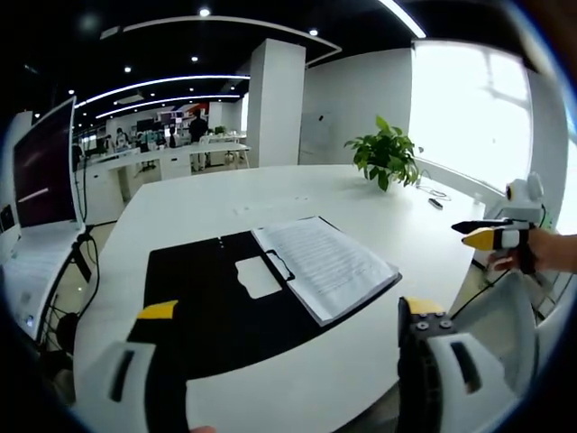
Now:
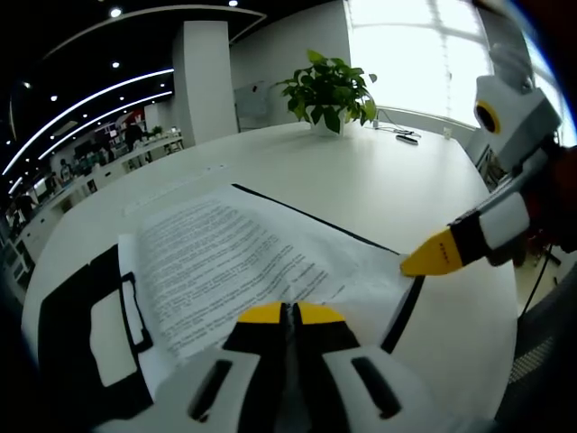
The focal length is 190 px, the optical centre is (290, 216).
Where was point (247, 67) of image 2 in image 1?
[317, 94]
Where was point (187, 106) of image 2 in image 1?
[258, 120]
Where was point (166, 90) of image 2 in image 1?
[234, 93]
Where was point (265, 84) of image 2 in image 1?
[331, 116]
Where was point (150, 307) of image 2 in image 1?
[294, 265]
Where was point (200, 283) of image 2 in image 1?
[318, 260]
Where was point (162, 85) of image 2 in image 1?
[232, 88]
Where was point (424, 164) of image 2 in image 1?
[436, 228]
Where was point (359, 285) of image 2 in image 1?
[376, 272]
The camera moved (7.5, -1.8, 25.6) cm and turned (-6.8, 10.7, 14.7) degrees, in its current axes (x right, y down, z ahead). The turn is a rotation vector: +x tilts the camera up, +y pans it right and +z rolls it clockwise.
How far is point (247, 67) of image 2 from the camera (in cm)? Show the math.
Same point in image 1: (317, 94)
Lens distortion: too large to triangulate
Depth by eye ≈ 265.4 cm
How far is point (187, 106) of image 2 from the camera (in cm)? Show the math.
Same point in image 1: (258, 120)
Lens distortion: too large to triangulate
Depth by eye ≈ 200.3 cm
